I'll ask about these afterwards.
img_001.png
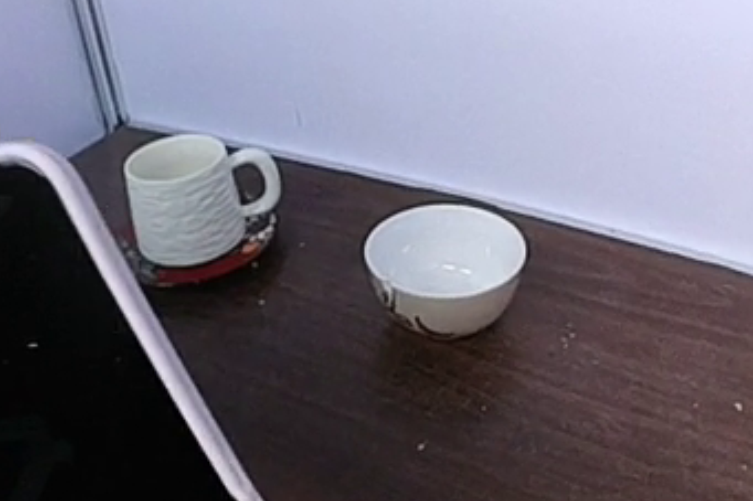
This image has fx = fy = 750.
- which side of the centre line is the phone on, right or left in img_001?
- Left
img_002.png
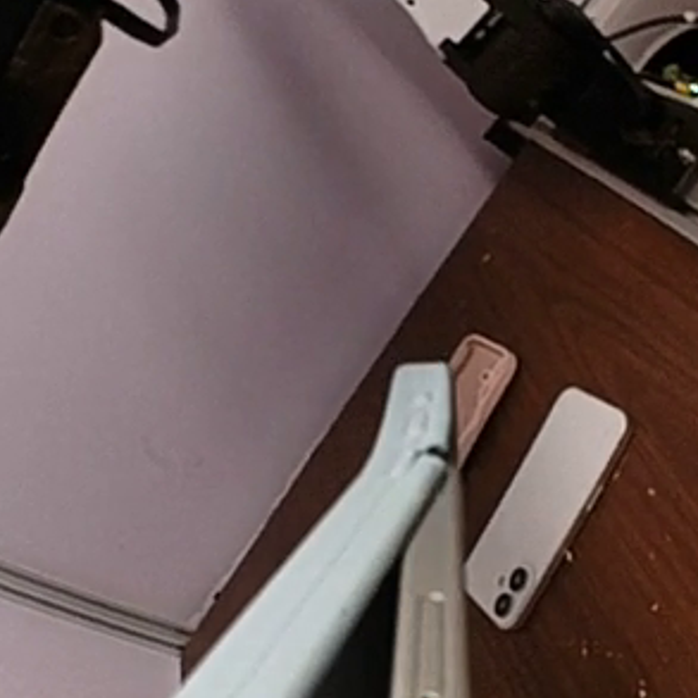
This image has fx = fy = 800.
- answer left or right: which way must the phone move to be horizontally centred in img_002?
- Left
